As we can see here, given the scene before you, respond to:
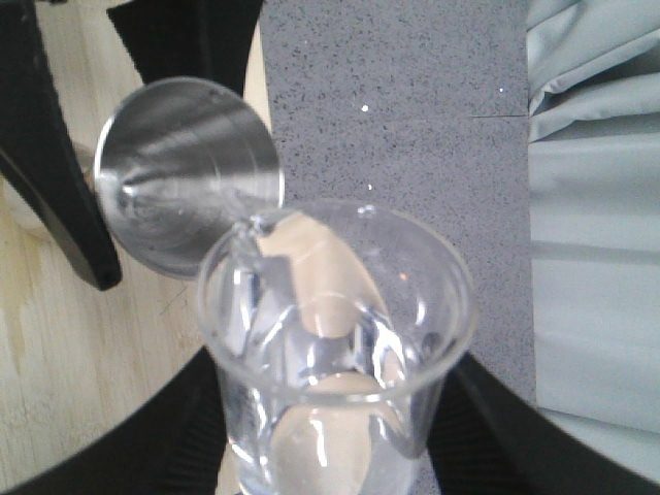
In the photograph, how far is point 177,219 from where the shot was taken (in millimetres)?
128

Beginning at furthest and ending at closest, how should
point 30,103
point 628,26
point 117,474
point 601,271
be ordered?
point 601,271 → point 628,26 → point 30,103 → point 117,474

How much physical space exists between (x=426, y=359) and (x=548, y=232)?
0.475m

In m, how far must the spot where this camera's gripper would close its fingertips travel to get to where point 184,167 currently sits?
0.064

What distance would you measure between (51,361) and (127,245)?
0.160 meters

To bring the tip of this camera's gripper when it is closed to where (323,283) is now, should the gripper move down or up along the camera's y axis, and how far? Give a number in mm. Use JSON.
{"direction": "up", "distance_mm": 22}

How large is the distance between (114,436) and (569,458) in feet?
0.211

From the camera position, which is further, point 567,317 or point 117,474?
point 567,317

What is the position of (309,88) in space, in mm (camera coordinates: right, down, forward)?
(-16, -99, 338)

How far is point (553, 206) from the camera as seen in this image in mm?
528

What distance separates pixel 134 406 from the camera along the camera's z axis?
25.5cm

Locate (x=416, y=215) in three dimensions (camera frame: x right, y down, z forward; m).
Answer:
(0.068, -0.018, 0.416)

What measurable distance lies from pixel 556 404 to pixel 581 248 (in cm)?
17.4

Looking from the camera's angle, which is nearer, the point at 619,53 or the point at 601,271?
the point at 619,53

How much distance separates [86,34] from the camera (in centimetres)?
23.1

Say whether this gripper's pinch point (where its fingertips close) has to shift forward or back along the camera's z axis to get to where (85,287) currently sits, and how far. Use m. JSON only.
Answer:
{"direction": "forward", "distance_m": 0.121}

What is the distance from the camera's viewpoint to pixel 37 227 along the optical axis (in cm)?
20.8

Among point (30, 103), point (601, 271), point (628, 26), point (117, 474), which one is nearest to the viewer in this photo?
point (117, 474)

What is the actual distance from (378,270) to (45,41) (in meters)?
0.195

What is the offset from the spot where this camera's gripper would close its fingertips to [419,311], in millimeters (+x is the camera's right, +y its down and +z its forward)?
(20, -14, 5)

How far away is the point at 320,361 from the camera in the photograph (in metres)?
0.112

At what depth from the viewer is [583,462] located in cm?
6.7

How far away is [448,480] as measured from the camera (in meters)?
0.099

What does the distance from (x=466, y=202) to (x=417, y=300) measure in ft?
1.183

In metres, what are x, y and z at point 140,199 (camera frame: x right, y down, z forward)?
(-0.047, -0.009, 0.123)

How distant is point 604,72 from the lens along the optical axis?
1.473 ft
